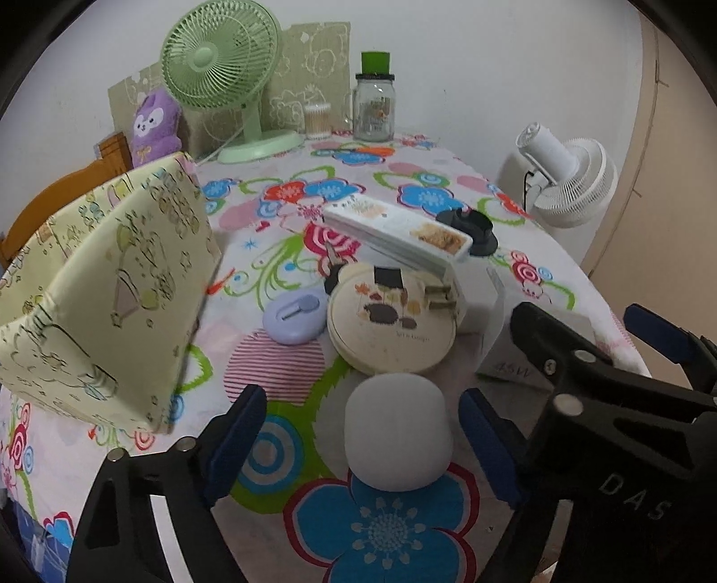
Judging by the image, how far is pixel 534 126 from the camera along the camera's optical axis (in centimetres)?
45.1

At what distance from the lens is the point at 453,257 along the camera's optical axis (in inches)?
7.11

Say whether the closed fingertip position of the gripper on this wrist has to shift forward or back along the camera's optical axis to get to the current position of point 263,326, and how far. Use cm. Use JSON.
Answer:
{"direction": "forward", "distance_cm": 2.5}

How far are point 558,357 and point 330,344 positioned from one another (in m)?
0.12

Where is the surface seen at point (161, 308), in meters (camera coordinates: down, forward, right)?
(-0.002, 0.116, -0.104)

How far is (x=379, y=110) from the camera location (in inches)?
15.90

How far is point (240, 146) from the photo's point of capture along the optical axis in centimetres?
41.3

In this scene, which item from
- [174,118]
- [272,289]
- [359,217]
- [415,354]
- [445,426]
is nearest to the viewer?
[445,426]

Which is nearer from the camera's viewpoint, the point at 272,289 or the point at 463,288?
the point at 463,288

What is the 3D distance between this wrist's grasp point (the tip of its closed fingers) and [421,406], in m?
0.03

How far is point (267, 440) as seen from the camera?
0.12 metres

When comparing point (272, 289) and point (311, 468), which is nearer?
point (311, 468)

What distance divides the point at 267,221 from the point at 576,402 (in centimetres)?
26.8

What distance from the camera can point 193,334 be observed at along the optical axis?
16.0cm

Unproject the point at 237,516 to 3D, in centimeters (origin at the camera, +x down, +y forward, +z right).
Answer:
(9.4, 9.2, -5.7)

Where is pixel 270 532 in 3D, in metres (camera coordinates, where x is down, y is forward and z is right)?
(0.097, 0.089, -0.040)

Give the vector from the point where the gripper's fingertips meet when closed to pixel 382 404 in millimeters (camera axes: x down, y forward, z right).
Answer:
(5, -14, 9)

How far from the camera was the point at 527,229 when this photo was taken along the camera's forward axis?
0.832ft

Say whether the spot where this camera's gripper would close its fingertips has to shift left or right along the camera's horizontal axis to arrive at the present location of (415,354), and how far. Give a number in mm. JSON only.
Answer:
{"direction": "right", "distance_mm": 28}

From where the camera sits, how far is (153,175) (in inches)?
4.25

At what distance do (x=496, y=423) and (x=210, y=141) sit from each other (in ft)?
2.37

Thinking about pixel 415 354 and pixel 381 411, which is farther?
pixel 415 354

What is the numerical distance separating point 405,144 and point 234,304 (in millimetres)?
449

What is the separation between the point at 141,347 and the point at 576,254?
1411mm

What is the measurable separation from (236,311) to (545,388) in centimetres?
20.2

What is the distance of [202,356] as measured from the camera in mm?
149

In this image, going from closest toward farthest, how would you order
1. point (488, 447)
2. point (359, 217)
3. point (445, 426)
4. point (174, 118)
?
1. point (488, 447)
2. point (445, 426)
3. point (359, 217)
4. point (174, 118)
